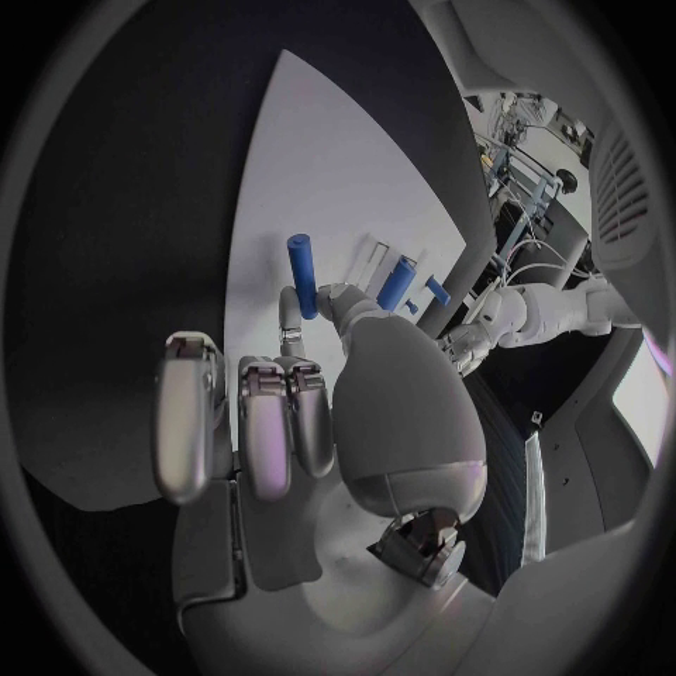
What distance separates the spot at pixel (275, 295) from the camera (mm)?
144 mm
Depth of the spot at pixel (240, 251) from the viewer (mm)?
105 mm
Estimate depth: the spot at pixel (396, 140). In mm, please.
112 mm
